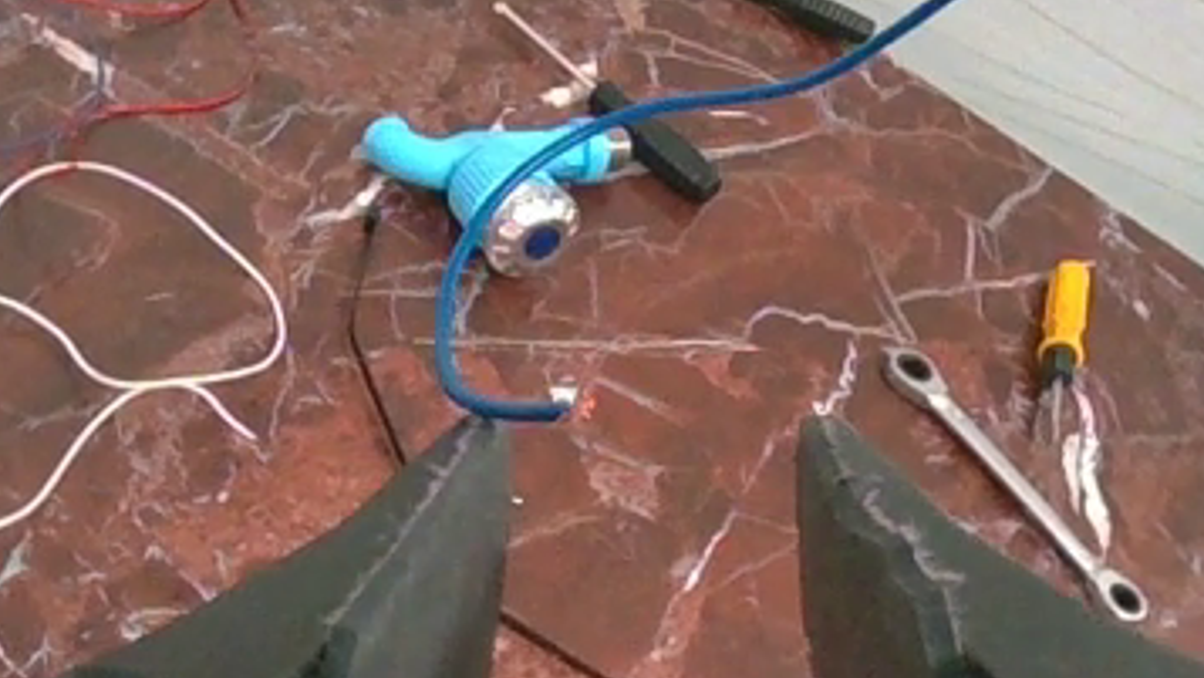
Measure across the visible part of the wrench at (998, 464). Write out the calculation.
Actual size ≈ 13.9 cm
Opposite edges: (890, 351), (1146, 619)
Apparent size = √((1146 − 890)² + (619 − 351)²) = 371 px
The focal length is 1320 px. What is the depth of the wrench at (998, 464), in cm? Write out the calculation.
Distance from the camera = focal length × actual size / apparent size = 1320 × 13.9 / 371 = 49.5 cm
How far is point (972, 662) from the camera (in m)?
0.080
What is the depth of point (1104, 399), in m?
0.576
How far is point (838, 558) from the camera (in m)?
0.128
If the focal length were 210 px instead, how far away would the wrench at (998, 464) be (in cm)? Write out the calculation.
Distance from the camera = focal length × actual size / apparent size = 210 × 13.9 / 371 = 7.9 cm
